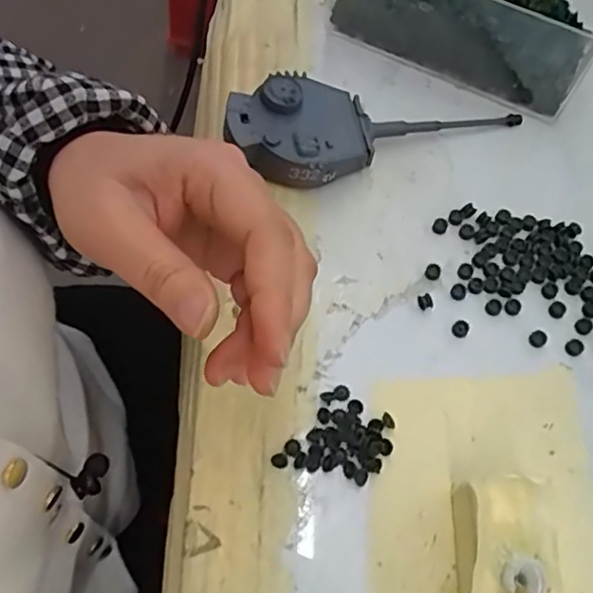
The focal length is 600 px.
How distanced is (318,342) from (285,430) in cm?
4.9

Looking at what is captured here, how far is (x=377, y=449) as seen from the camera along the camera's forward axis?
29.5cm

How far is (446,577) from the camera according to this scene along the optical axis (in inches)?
10.88

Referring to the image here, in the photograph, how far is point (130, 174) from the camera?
22.1cm

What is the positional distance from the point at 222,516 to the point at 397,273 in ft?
0.506

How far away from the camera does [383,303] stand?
1.091 ft

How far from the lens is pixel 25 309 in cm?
26.1

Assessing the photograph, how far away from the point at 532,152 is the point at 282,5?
0.206 metres

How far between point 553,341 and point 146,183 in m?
0.227

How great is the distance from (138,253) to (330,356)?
13.9cm

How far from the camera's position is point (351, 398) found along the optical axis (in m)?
0.307

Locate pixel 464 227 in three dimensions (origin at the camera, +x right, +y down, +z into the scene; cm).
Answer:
(9.9, -4.1, 34.8)

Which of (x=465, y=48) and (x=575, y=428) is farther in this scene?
(x=465, y=48)

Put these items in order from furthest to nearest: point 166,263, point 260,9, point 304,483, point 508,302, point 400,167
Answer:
point 260,9 > point 400,167 > point 508,302 > point 304,483 > point 166,263

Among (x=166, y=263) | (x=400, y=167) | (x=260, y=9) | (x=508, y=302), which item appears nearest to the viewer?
(x=166, y=263)

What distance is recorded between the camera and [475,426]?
0.994 ft

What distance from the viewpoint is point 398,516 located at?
11.28 inches

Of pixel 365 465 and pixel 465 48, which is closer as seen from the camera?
pixel 365 465

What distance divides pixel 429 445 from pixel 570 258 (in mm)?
139

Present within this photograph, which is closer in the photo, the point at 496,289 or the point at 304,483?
the point at 304,483

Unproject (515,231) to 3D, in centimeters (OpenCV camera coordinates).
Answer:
(13.0, -3.9, 35.0)

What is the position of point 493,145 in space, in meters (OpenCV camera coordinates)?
(0.128, -0.097, 0.379)

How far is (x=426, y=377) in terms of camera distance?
1.036 feet
